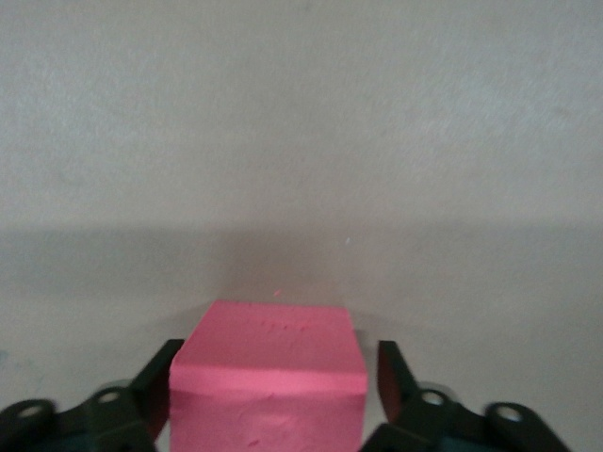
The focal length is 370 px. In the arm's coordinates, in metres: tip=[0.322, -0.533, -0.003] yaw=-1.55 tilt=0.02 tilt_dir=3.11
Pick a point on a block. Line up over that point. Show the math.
Block: at (268, 376)
Spot straight below the gripper: (281, 368)
Offset right in the picture ~ 0.000 m
Offset up in the picture ~ 0.024 m, ignoring height (the point only appears below the landing spot because of the viewpoint)
Picture right, in the arm's axes = (cos(yaw), sin(yaw)) = (cos(-1.55), sin(-1.55)) = (0.021, -1.000)
Picture up, in the arm's axes = (-sin(yaw), cos(yaw)) = (1.000, 0.021)
Move = offset right * picture right + offset up * picture up = 0.000 * (0.021, -1.000) + 0.024 * (1.000, 0.021) = (0.024, 0.001) m
New position = tip + move = (0.322, -0.533) + (0.024, 0.001) = (0.346, -0.532) m
Length of the move = sqrt(0.024**2 + 0.001**2) = 0.024 m
Lined up before moving (within 0.02 m)? 0.024 >= 0.02, so no
